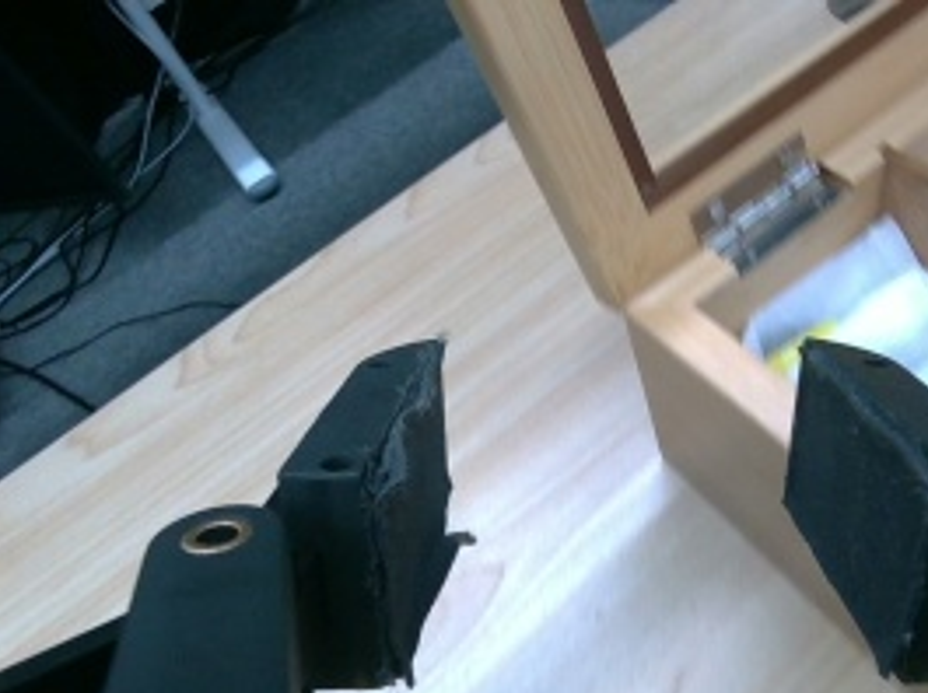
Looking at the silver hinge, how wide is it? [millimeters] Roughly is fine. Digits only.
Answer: 18
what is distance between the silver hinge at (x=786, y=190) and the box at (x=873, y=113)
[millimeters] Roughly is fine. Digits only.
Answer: 35
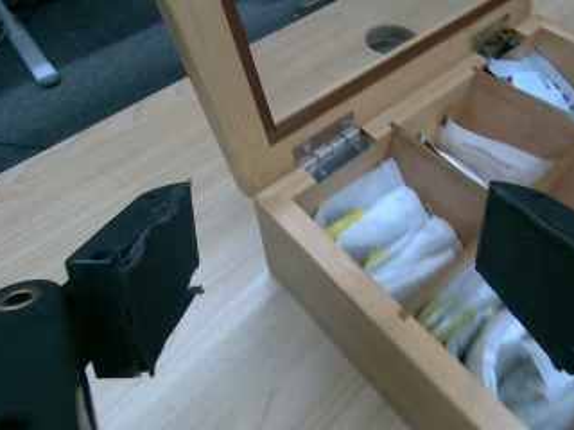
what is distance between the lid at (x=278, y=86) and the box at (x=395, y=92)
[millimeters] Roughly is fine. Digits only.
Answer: 150
